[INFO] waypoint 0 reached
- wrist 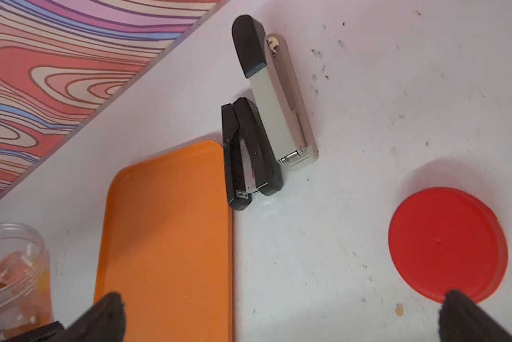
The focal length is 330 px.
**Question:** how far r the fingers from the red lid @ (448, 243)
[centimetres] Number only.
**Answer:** 16.0

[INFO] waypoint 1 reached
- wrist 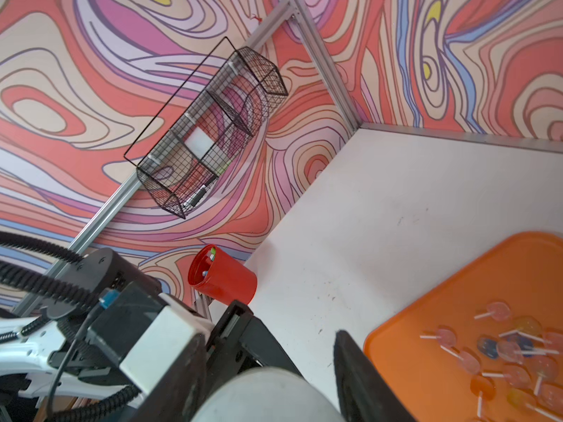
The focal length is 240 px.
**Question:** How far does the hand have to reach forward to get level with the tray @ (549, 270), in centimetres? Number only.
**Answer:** 18.4

